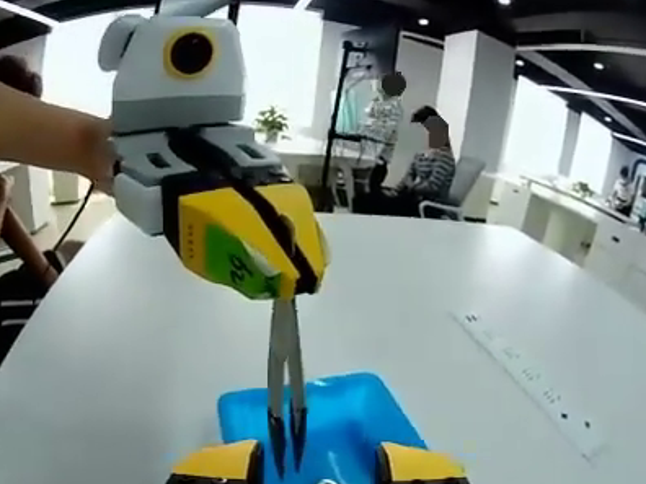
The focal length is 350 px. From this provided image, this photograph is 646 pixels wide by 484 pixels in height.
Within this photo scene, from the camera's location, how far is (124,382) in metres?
0.261

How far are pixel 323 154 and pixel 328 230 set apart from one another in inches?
66.11

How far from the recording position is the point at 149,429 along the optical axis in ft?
0.716

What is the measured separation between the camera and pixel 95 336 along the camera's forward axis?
0.312 m

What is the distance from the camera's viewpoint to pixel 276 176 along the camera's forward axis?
0.142m

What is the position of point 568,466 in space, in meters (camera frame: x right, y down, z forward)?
(0.228, 0.194, 0.202)

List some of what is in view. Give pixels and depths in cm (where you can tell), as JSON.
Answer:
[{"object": "tweezers", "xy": [284, 382]}, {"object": "container", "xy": [361, 414], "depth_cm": 24.6}]

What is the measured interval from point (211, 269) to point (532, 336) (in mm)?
469

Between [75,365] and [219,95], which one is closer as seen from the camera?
[219,95]

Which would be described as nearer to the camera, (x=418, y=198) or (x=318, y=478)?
(x=318, y=478)

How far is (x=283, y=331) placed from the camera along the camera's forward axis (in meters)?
0.111

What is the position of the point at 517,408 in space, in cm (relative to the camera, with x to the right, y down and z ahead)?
(20.1, 16.2, 28.0)

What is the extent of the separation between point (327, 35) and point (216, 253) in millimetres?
4752

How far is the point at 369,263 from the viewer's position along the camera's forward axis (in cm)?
58.4

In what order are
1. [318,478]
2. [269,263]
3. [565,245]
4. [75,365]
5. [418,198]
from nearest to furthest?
[269,263] → [318,478] → [75,365] → [418,198] → [565,245]

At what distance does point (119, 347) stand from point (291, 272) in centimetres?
30.6

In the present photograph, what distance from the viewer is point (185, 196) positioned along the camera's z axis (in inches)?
4.27

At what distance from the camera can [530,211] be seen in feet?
8.770
